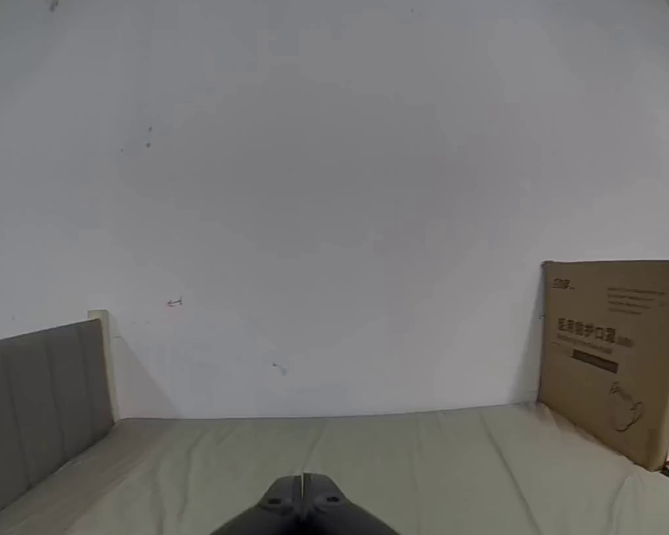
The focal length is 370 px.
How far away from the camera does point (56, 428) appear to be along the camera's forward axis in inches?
27.76

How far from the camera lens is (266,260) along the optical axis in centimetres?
114.1

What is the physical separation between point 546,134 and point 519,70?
0.267 metres

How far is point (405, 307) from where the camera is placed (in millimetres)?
1165

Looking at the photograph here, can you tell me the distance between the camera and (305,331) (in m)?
1.140

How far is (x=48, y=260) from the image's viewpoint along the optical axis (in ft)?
3.568

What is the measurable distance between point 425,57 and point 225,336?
46.64 inches

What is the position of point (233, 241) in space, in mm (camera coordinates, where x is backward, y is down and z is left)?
(-1137, -84, 312)

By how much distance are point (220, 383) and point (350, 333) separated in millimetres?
450

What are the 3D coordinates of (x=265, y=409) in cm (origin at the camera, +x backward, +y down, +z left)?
(-111.9, 45.2, 21.8)

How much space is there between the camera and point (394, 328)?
1.159 meters

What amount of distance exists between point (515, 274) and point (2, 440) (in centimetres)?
152.2

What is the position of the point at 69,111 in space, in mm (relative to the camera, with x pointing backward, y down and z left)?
(-1114, -636, 972)

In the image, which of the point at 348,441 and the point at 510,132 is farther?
the point at 510,132

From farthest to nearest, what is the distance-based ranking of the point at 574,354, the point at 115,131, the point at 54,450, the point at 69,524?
the point at 115,131, the point at 574,354, the point at 54,450, the point at 69,524

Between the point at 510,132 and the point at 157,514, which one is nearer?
the point at 157,514

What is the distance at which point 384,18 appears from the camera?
120.0 centimetres

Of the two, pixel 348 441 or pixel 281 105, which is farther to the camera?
pixel 281 105

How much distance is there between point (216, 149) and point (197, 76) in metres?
0.299

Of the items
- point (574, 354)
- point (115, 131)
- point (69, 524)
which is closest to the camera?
point (69, 524)

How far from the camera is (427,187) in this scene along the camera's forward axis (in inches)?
46.61

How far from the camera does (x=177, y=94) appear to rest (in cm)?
114.2

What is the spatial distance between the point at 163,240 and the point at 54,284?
1.537 feet
